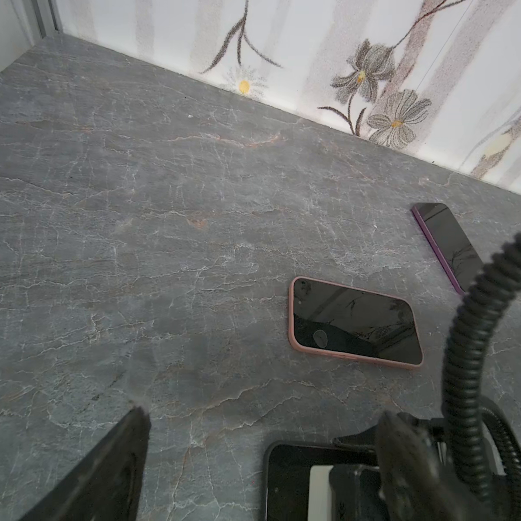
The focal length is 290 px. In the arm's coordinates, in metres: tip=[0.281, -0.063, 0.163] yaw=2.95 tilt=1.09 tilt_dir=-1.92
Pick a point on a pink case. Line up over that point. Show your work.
Pink case: at (292, 341)
Where the gripper would land: (199, 452)
Gap right in the image ≈ 0.076 m
Gap up in the image ≈ 0.084 m
Image right, in the arm's axes = (cos(yaw), sin(yaw)) = (cos(2.95), sin(2.95)) = (-0.982, 0.190)
Image up, in the arm's axes = (-sin(yaw), cos(yaw)) = (-0.190, -0.982)
Move = gap right * image right + gap up * image up = 0.076 * (-0.982, 0.190) + 0.084 * (-0.190, -0.982) = (-0.091, -0.068) m
New position = tip + move = (0.281, -0.063) + (-0.091, -0.068) = (0.190, -0.131) m
Length of the move = sqrt((-0.091)^2 + (-0.068)^2) = 0.114 m
Lined up before the move (within 0.02 m)? 0.114 >= 0.02, so no
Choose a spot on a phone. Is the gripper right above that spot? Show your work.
Phone: at (347, 322)
Where the gripper would land: (199, 452)
Gap right in the image ≈ 0.137 m
Gap up in the image ≈ 0.107 m
Image right, in the arm's axes = (cos(yaw), sin(yaw)) = (cos(2.95), sin(2.95)) = (-0.982, 0.190)
Image up, in the arm's axes = (-sin(yaw), cos(yaw)) = (-0.190, -0.982)
Move = gap right * image right + gap up * image up = 0.137 * (-0.982, 0.190) + 0.107 * (-0.190, -0.982) = (-0.155, -0.079) m
New position = tip + move = (0.281, -0.063) + (-0.155, -0.079) = (0.126, -0.142) m
Length of the move = sqrt((-0.155)^2 + (-0.079)^2) = 0.174 m
Lined up (within 0.02 m)? 0.174 >= 0.02, so no
